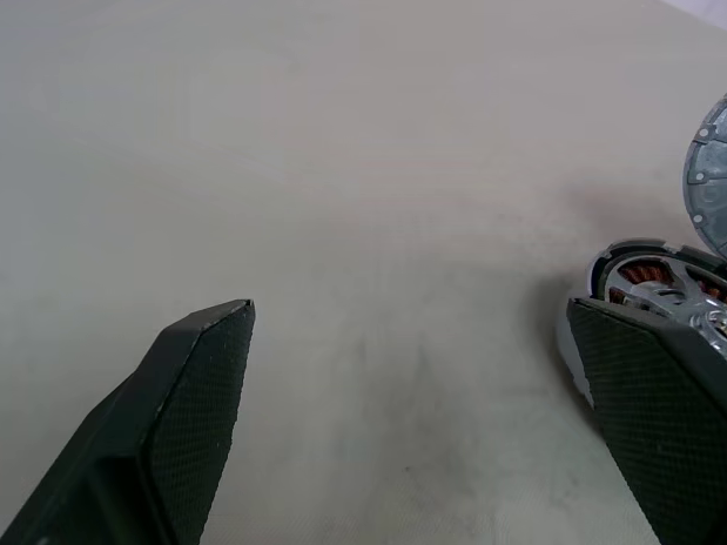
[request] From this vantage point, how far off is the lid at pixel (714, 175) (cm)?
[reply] 16.4 centimeters
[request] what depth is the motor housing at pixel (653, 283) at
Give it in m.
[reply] 0.160 meters
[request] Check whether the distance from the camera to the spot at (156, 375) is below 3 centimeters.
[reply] No
